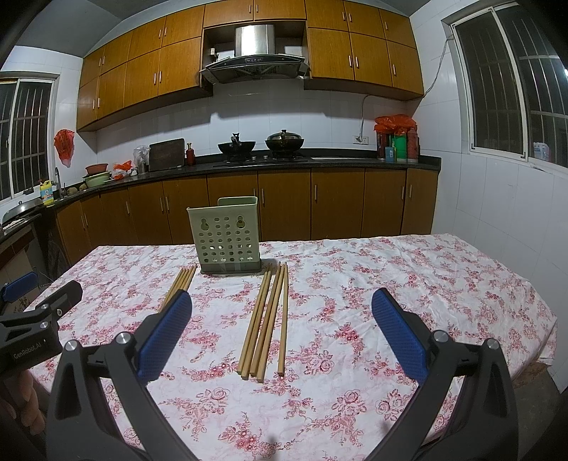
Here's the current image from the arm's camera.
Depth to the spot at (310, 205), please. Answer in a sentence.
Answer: The distance between the lens and the spot at (310, 205) is 1.61m.
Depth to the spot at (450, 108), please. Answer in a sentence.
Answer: The distance between the lens and the spot at (450, 108) is 1.18m.
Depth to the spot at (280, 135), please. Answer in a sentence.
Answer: The distance between the lens and the spot at (280, 135) is 1.61m.
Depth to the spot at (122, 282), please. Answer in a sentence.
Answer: The distance between the lens and the spot at (122, 282) is 0.38m.
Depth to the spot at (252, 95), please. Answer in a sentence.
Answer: The distance between the lens and the spot at (252, 95) is 1.80m.
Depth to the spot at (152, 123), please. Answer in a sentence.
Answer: The distance between the lens and the spot at (152, 123) is 1.82m.
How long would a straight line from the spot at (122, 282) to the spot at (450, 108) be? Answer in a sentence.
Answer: The distance from the spot at (122, 282) to the spot at (450, 108) is 2.23m.
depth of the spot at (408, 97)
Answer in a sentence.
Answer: By my estimate, the spot at (408, 97) is 1.63m from the camera.
